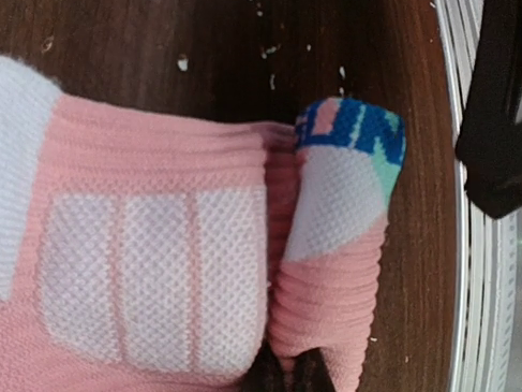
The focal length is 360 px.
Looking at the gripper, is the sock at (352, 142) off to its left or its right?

right

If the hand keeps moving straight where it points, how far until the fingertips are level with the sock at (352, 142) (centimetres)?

roughly 1.6 cm

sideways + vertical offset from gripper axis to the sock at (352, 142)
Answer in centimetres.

1.5 cm right, 5.9 cm up

